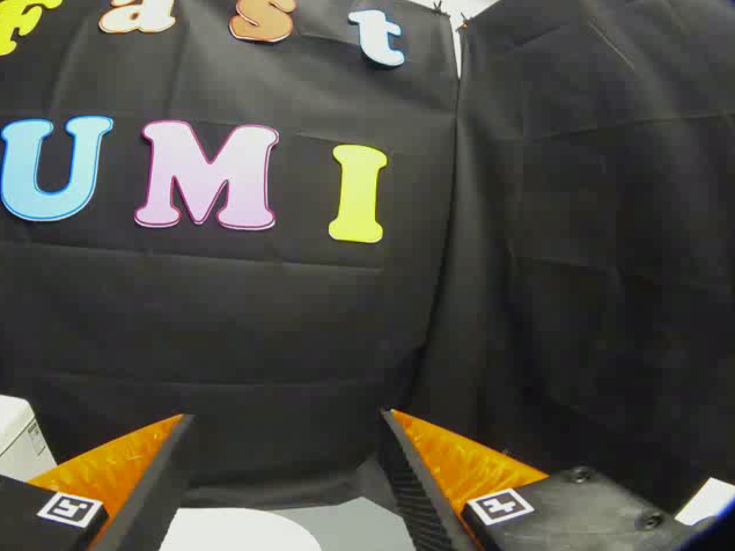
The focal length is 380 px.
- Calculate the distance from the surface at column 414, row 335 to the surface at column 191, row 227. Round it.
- 32in
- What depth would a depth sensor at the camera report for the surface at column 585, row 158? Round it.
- 33in
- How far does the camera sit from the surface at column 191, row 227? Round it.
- 34in
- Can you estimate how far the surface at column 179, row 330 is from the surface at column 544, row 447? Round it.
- 41in
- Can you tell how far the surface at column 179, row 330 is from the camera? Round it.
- 34in
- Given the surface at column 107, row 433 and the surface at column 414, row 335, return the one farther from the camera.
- the surface at column 414, row 335
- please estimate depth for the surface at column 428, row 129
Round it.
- 48in
